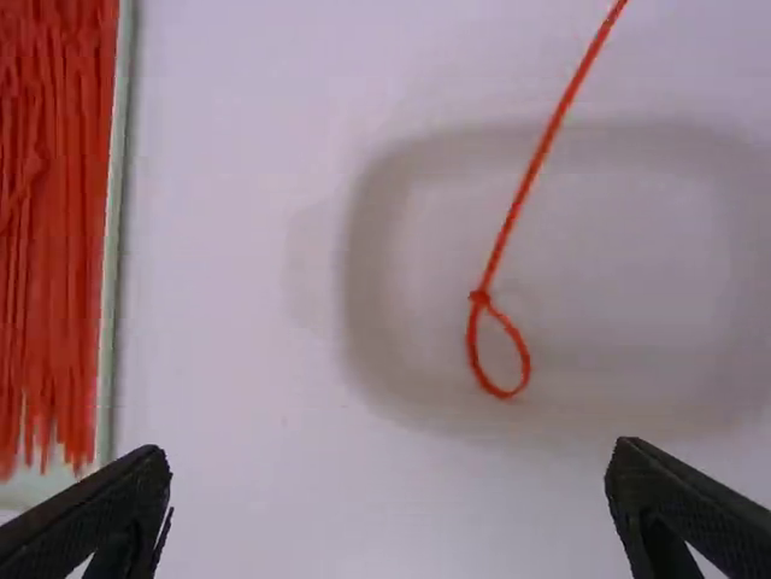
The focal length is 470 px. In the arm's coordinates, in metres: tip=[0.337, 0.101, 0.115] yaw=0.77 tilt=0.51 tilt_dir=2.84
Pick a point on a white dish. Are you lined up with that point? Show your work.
White dish: pixel (398, 241)
Spot straight below the gripper: (470, 360)
Gap right in the image ≈ -0.036 m
Gap up in the image ≈ 0.062 m
Image right, in the arm's axes = (cos(yaw), sin(yaw)) = (cos(0.77), sin(0.77)) = (0.718, 0.696)
Image up, in the arm's axes = (-sin(yaw), cos(yaw)) = (-0.696, 0.718)
Move = gap right · image right + gap up · image up = -0.036 · (0.718, 0.696) + 0.062 · (-0.696, 0.718) = (-0.069, 0.019) m
Target = tip + move = (0.337, 0.101) + (-0.069, 0.019) = (0.268, 0.120) m
Distance to move = √((-0.069)² + 0.019²) = 0.072 m
Lined up (within 0.02 m)? 0.072 ≥ 0.02, so no
